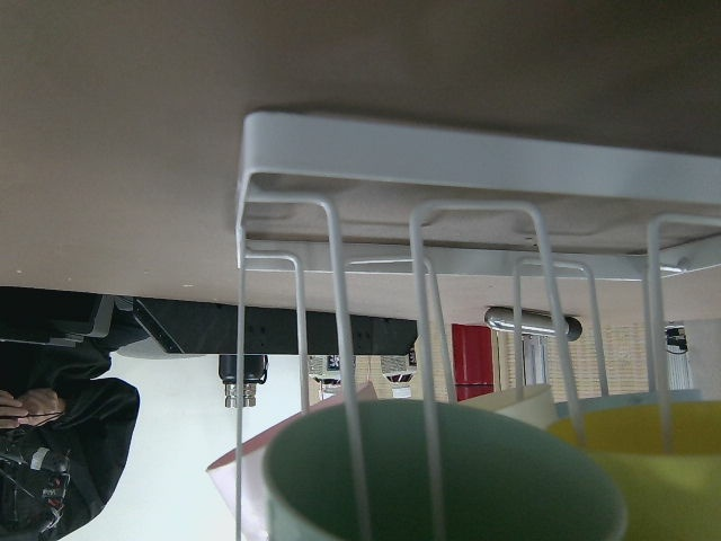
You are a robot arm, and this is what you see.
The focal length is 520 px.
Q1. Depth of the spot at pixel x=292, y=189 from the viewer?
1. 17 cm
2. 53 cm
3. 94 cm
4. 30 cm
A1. 1

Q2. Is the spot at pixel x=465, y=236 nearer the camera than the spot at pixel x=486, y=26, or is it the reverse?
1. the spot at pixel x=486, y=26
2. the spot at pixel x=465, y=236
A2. 1

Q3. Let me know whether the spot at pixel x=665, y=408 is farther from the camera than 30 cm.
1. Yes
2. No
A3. 2

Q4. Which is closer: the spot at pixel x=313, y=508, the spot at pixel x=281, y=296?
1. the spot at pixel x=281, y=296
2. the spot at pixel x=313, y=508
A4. 2

